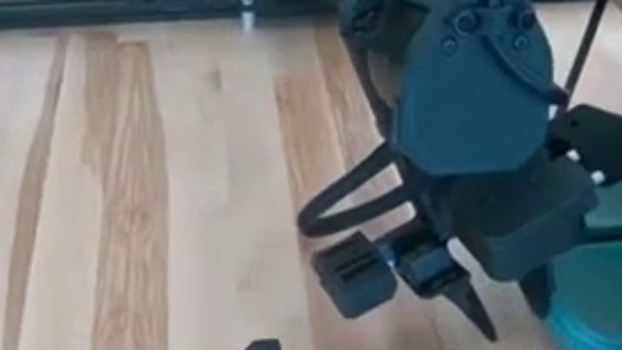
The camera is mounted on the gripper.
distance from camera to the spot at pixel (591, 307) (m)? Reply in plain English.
Seen from the camera, the spot at pixel (591, 307) lies at a depth of 0.433 metres.
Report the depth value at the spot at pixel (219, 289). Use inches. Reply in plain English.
The spot at pixel (219, 289) is at a depth of 18.4 inches.
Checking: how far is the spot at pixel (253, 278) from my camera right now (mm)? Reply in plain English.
The distance between the lens and the spot at pixel (253, 278) is 475 millimetres.
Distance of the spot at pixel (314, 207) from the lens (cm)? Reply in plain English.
The range from the camera to the spot at pixel (314, 207) is 48.7 centimetres.
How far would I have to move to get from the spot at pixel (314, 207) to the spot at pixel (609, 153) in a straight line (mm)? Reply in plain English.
distance from the spot at pixel (314, 207) to the spot at pixel (609, 153) is roughly 184 millimetres
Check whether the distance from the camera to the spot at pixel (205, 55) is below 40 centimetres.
No
